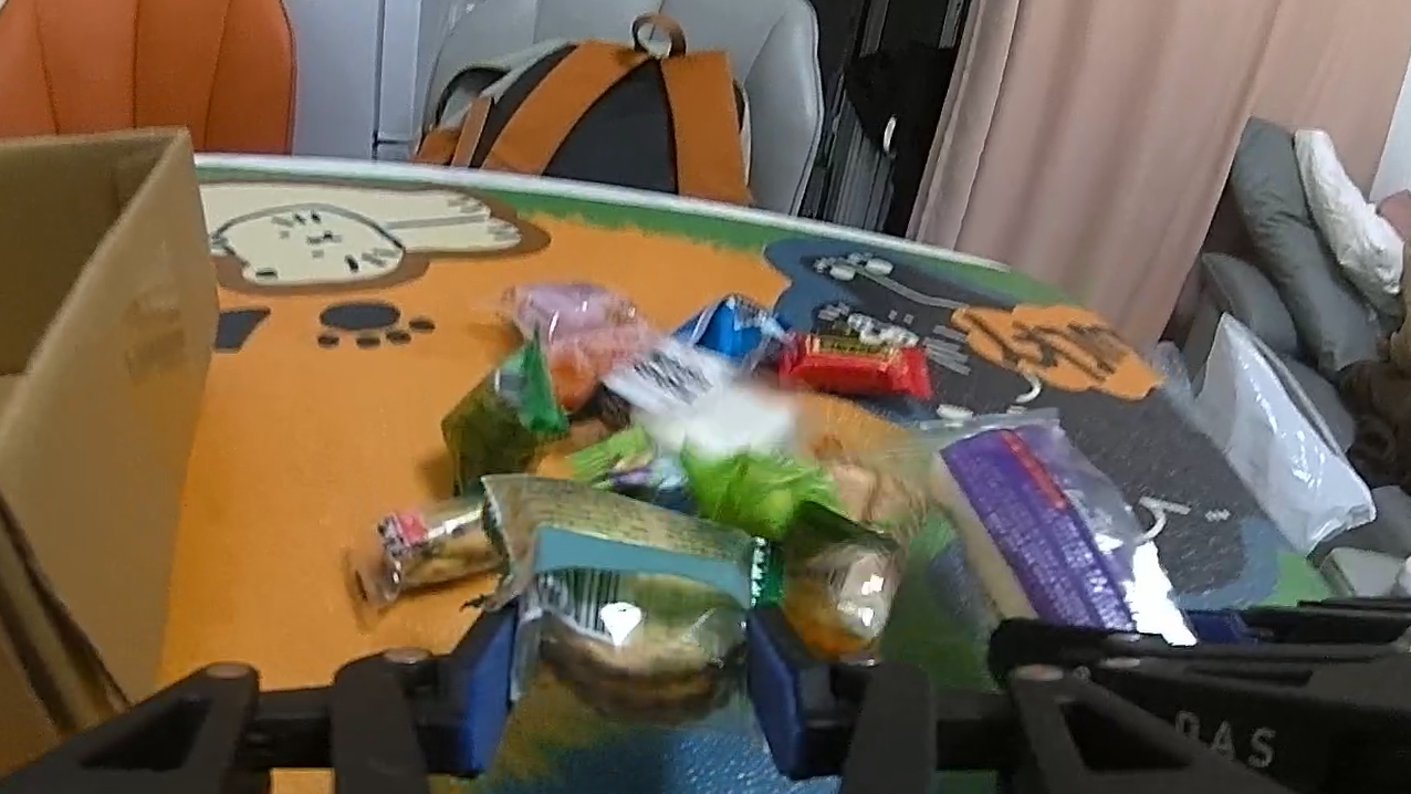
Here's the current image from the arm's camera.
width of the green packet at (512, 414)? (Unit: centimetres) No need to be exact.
3
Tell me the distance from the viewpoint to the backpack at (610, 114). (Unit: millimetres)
809
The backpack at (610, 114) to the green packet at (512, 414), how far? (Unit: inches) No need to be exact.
25
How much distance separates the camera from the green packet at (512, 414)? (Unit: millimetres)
245
